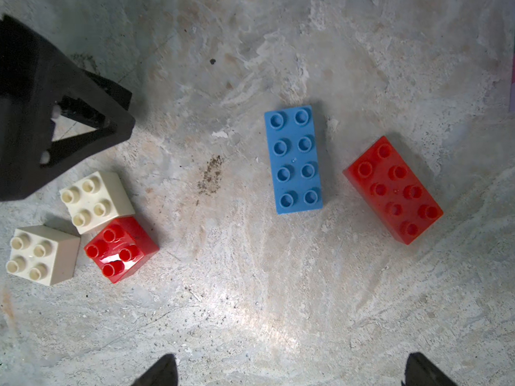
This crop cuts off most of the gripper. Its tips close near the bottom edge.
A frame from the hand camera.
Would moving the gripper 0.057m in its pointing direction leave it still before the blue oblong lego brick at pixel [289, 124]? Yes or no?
Yes.
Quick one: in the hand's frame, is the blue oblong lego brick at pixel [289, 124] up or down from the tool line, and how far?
0.067m up.
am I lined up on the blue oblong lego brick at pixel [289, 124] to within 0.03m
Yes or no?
No.
